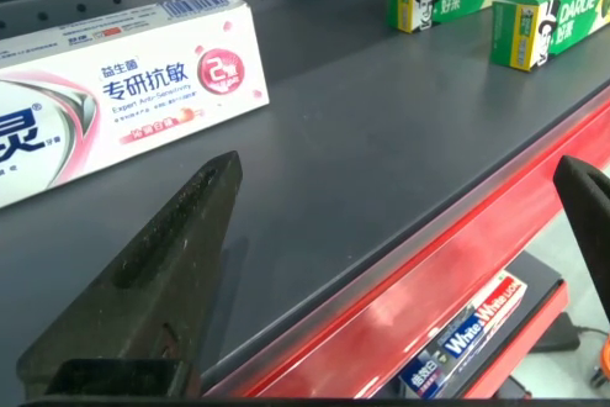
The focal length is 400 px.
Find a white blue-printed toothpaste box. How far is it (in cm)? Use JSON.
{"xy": [101, 86], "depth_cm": 21.3}
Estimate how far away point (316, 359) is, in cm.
16.1
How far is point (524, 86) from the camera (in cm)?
26.3
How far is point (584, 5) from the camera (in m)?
0.301
